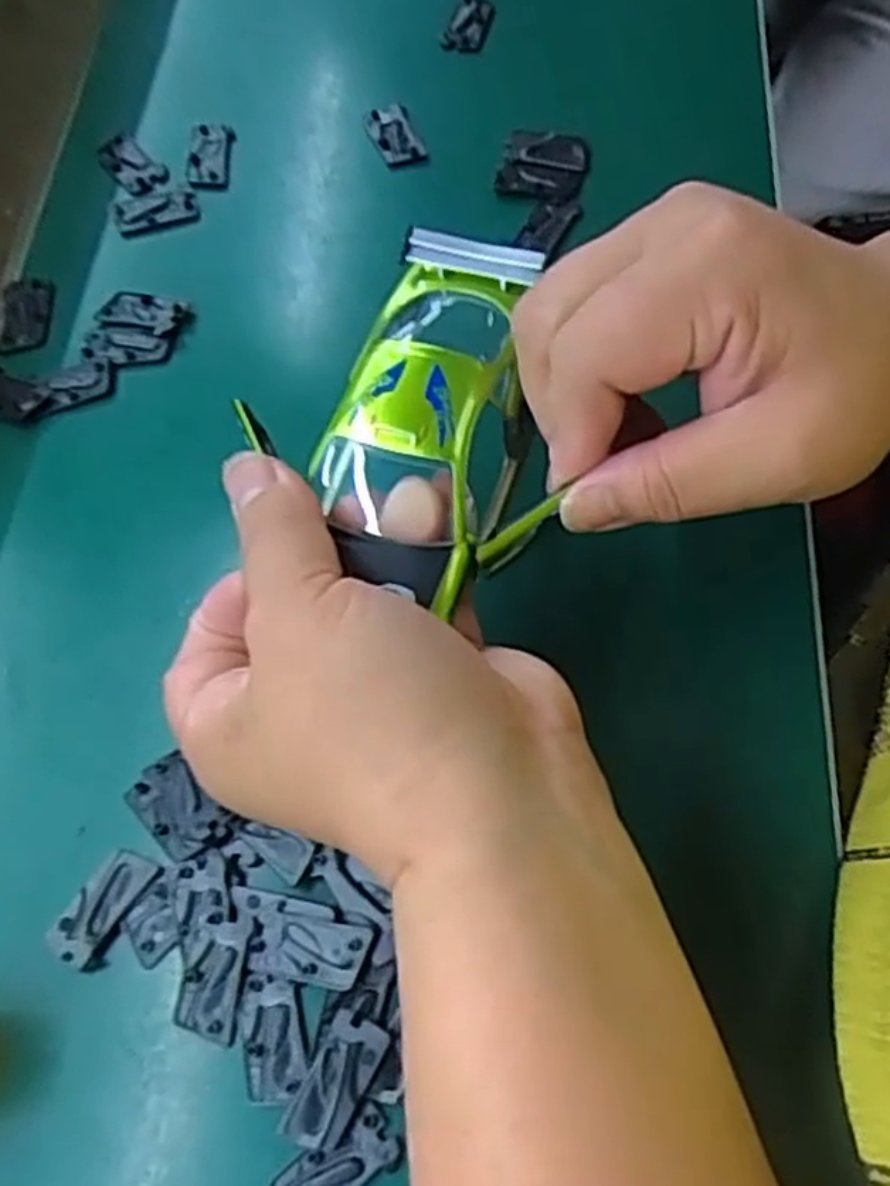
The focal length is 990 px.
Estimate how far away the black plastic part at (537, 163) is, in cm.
40.1
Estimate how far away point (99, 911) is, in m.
0.283
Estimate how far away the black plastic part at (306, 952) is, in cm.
27.4
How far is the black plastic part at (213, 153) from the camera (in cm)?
41.3
